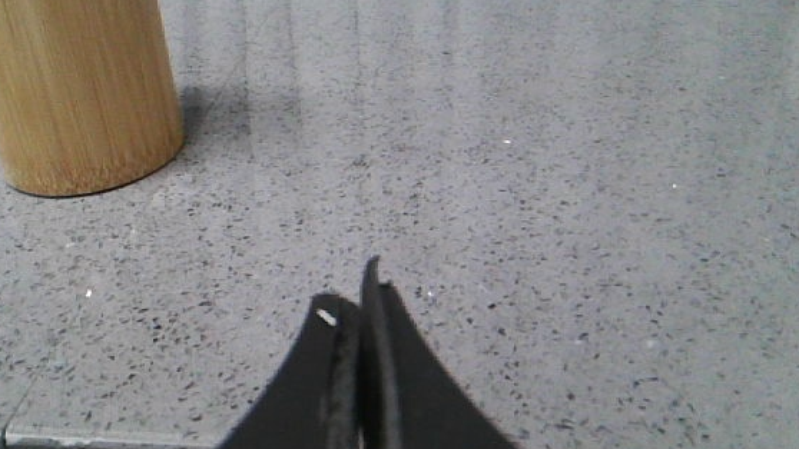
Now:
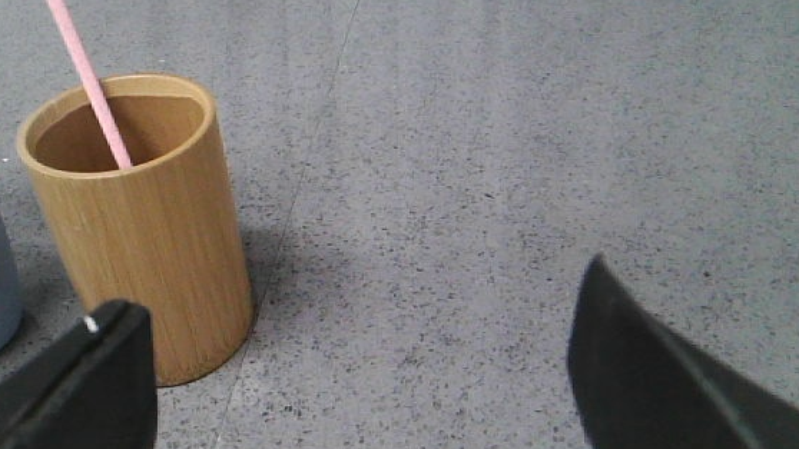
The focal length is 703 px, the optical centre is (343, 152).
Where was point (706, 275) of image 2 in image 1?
[682, 90]
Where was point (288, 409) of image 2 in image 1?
[217, 205]
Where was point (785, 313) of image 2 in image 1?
[771, 109]
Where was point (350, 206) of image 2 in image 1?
[297, 67]
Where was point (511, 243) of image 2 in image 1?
[471, 81]
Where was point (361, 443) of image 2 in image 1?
[300, 225]
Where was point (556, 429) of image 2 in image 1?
[523, 202]
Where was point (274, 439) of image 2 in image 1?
[198, 227]
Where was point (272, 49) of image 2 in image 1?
out of view
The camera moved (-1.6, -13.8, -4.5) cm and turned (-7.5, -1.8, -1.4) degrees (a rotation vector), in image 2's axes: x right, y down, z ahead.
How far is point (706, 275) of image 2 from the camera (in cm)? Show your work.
Match in image 1: (682, 90)
Lens distortion: small
With the camera's turn undone = (682, 90) rotated by (7.5, 1.8, 1.4) degrees = (719, 3)
Disparity in y = 3 − 275 = -272 px
Pixels from centre = 3 − 152 = -149 px
Depth = (focal length × move down − pixels from centre × move ahead) ÷ disparity = (703 × (-13.8) − (-149) × (-4.5)) ÷ (-272) = (-9701.4 − 670.5) ÷ (-272) = -10371.9 ÷ (-272) = 38.1 cm
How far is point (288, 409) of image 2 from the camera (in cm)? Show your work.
Match in image 1: (217, 205)
Lens distortion: small
With the camera's turn undone = (217, 205) rotated by (7.5, 1.8, 1.4) degrees = (240, 110)
Disparity in y = 110 − 409 = -299 px
Pixels from centre = 110 − 152 = -42 px
Depth = (focal length × move down − pixels from centre × move ahead) ÷ disparity = (703 × (-13.8) − (-42) × (-4.5)) ÷ (-299) = (-9701.4 − 189) ÷ (-299) = -9890.4 ÷ (-299) = 33.1 cm
